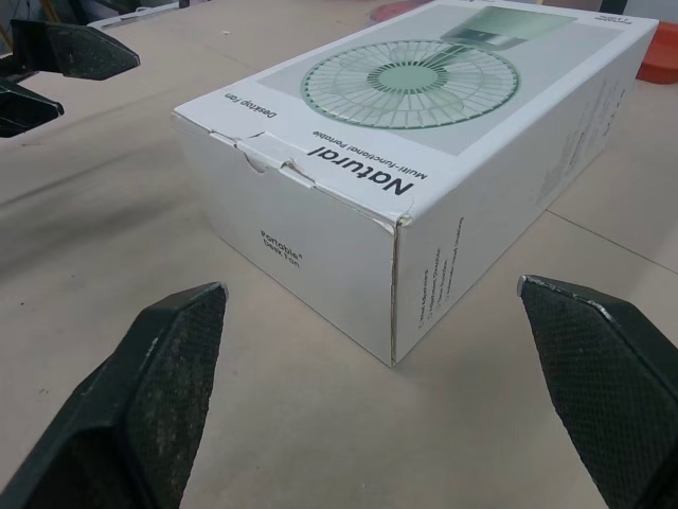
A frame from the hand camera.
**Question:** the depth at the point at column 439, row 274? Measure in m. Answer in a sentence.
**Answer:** The camera is 0.176 metres from the point at column 439, row 274.

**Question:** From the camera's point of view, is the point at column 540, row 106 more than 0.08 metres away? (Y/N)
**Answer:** Y.

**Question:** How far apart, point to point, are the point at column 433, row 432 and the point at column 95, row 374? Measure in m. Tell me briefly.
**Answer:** 0.144 metres or so.

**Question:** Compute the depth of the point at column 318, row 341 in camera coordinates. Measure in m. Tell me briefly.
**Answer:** Depth: 0.208 metres.

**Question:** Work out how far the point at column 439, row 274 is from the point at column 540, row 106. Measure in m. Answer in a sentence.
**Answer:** They're about 0.091 metres apart.

